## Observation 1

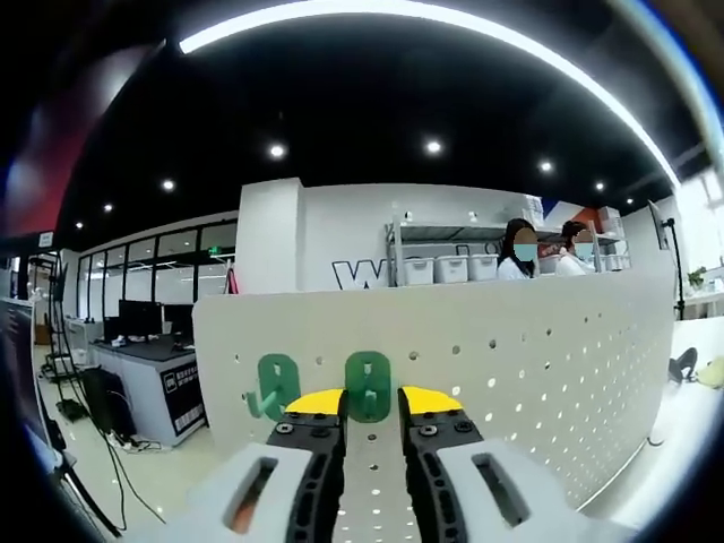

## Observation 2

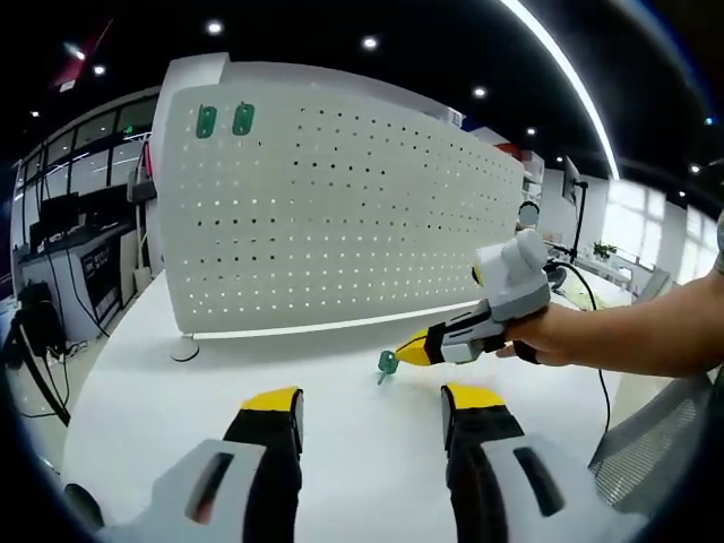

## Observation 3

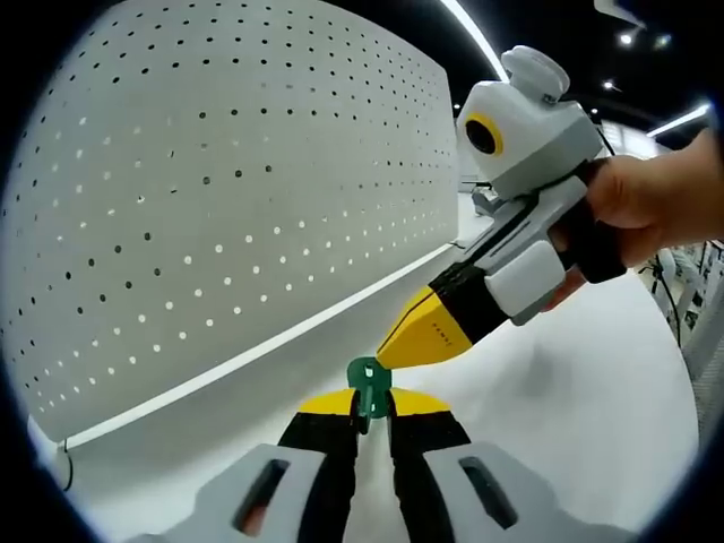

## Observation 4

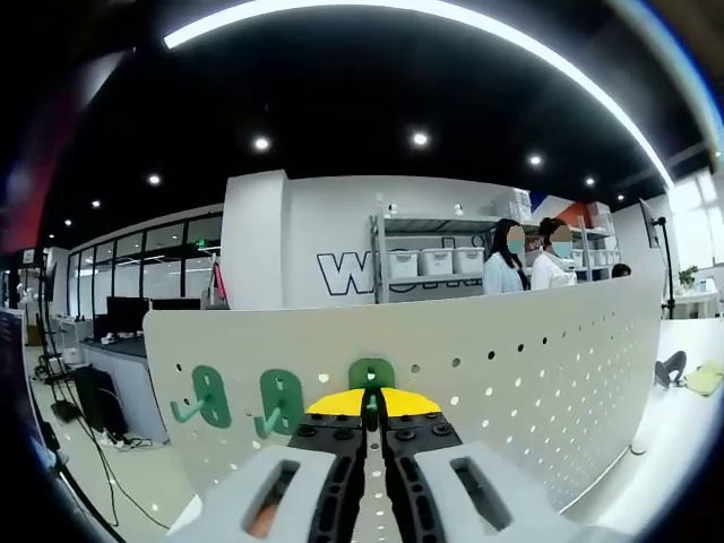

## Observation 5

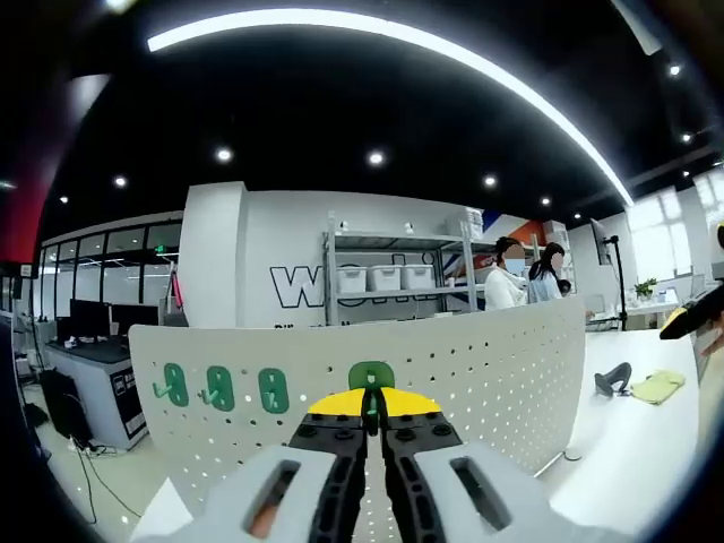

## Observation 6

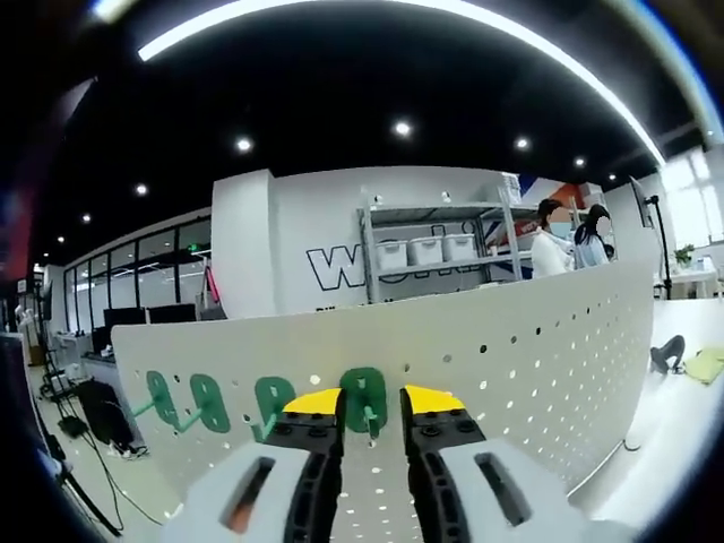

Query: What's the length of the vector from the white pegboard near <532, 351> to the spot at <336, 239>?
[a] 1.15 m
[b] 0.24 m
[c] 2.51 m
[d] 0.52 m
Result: c
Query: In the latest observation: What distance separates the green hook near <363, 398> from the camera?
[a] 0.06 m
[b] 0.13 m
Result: b
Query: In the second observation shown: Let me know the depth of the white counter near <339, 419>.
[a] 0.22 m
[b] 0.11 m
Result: a
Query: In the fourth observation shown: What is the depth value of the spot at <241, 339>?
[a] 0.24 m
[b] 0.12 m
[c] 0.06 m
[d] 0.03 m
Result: b
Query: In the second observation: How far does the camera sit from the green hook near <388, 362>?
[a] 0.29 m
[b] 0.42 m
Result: a
